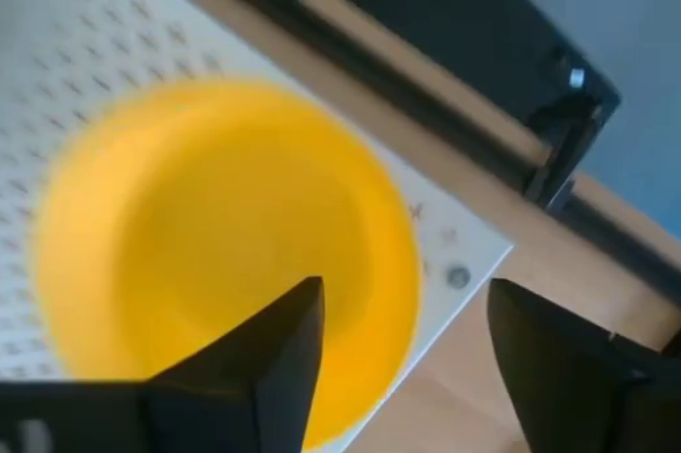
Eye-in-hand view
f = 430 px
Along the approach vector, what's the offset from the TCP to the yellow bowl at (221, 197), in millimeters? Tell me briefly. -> Around 63 mm forward.
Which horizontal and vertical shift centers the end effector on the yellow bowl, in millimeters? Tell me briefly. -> 65 mm left and 11 mm up, roughly.
